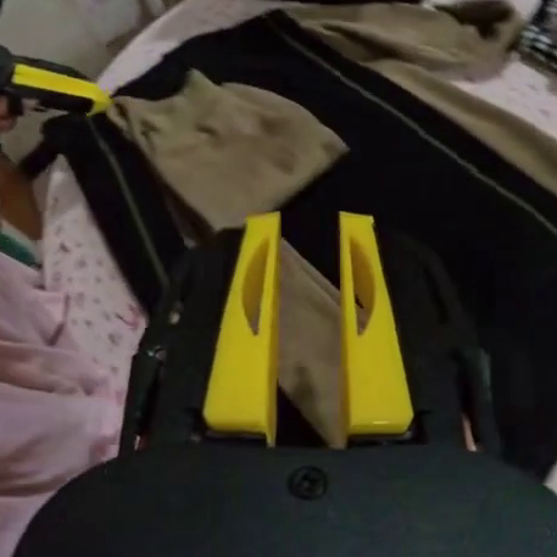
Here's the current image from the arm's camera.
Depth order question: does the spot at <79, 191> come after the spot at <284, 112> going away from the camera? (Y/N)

Y

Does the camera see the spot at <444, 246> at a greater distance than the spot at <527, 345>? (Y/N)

Y

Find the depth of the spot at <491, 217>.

316 mm

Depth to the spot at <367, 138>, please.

387 mm

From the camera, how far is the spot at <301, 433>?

279 mm

